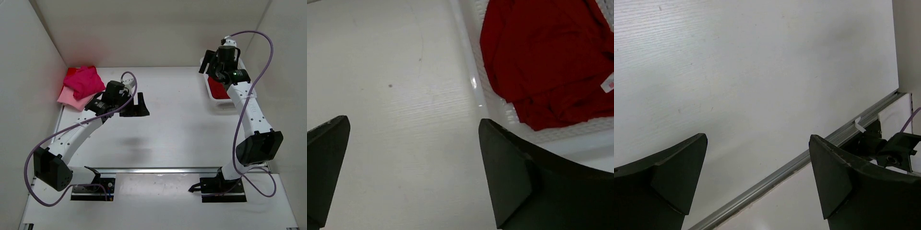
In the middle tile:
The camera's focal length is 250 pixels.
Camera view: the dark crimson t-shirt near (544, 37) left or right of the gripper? Right
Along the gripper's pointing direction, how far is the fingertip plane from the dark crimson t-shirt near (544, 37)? 24.5 centimetres
